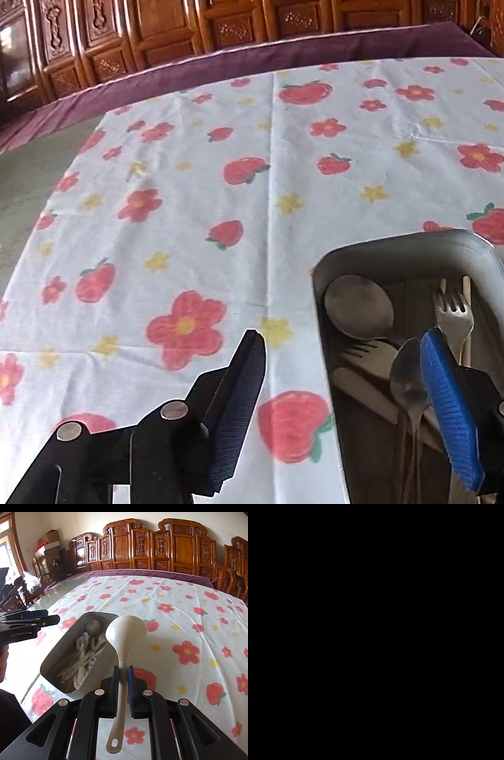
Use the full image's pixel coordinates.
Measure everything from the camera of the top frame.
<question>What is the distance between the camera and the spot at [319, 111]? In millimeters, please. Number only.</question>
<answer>471</answer>
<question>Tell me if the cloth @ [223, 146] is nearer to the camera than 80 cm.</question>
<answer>Yep</answer>
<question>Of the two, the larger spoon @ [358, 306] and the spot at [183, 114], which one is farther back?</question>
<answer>spot at [183, 114]</answer>
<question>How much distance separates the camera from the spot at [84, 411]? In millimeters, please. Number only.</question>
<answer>264</answer>
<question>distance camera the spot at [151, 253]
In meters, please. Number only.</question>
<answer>0.362</answer>
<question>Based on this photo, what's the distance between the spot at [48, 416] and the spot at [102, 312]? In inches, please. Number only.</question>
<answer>4.4</answer>
